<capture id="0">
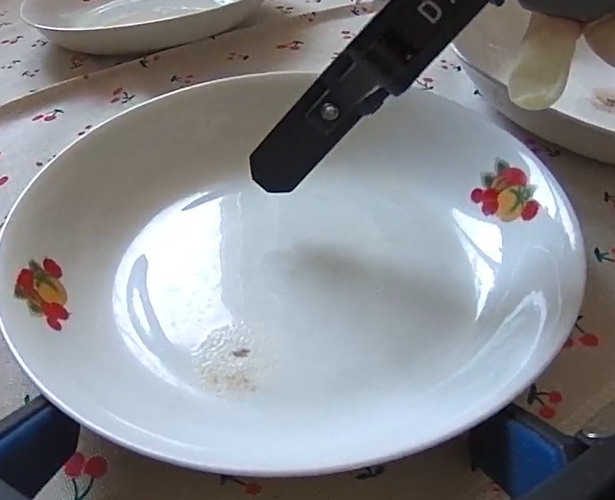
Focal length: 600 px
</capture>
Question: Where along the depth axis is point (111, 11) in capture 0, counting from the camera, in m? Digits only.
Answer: 0.407

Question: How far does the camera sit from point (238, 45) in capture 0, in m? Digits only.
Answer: 0.357

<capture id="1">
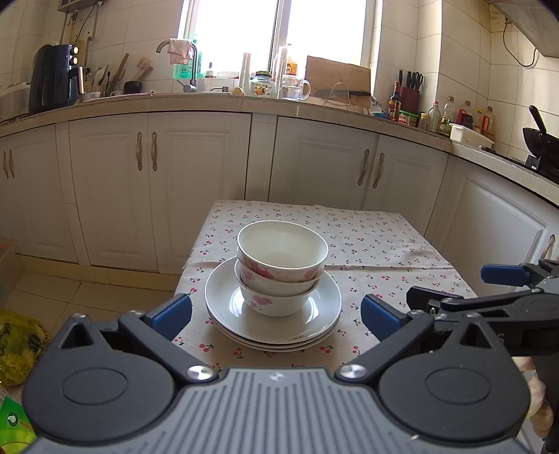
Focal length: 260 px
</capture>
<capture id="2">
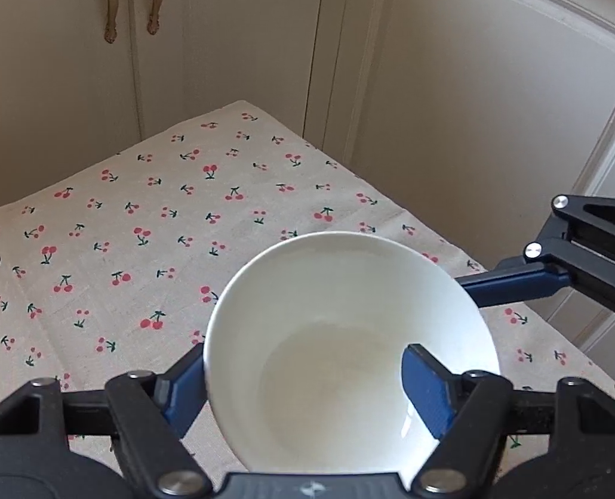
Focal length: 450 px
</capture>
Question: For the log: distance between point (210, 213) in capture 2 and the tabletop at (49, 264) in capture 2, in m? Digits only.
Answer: 0.131

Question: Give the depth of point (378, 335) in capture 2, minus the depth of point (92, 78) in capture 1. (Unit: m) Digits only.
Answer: -0.765

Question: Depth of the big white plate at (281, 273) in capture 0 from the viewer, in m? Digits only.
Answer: 0.192

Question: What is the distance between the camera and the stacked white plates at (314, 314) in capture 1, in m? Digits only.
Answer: 0.329

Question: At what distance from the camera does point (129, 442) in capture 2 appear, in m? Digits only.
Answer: 0.071

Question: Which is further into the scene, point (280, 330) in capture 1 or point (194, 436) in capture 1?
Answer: point (280, 330) in capture 1

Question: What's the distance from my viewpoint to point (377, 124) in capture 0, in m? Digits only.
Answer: 0.226

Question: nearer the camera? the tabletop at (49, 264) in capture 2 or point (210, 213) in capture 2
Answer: tabletop at (49, 264) in capture 2

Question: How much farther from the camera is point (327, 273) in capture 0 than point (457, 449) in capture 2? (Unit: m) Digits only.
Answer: 0.125

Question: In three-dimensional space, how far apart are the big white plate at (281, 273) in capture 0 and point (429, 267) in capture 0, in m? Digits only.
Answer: 0.047

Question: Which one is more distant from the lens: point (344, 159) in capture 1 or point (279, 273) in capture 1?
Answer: point (344, 159) in capture 1

